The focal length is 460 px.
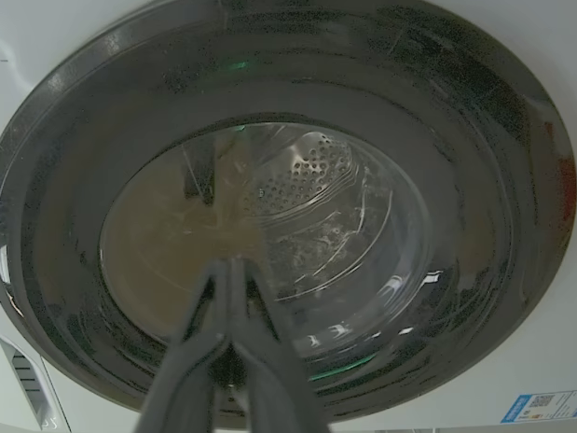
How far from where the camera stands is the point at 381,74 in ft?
0.979

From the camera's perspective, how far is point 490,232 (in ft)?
1.303

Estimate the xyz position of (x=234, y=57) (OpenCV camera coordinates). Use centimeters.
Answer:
(-3.3, -9.4, 27.6)

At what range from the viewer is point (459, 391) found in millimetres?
568

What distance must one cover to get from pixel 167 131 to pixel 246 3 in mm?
93

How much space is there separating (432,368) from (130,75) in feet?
1.339

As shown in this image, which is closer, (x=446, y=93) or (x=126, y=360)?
(x=446, y=93)

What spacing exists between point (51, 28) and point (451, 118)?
273 millimetres

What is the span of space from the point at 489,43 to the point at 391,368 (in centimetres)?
32.4

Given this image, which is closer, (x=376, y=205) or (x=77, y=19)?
(x=77, y=19)

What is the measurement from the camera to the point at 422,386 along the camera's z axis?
505 mm

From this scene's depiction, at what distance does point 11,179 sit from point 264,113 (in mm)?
182

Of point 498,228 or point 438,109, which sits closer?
point 438,109

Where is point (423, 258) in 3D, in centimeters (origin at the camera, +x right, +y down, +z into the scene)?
(11.9, 3.9, 43.2)

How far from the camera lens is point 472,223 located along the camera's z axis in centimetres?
39.5

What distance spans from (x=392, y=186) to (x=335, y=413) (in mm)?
278

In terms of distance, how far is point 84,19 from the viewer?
0.954ft

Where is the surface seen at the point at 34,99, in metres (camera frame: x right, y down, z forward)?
(-0.167, -0.078, 0.287)

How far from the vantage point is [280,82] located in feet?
0.965

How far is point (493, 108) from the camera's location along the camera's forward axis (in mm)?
341

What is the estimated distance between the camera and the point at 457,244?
410 mm
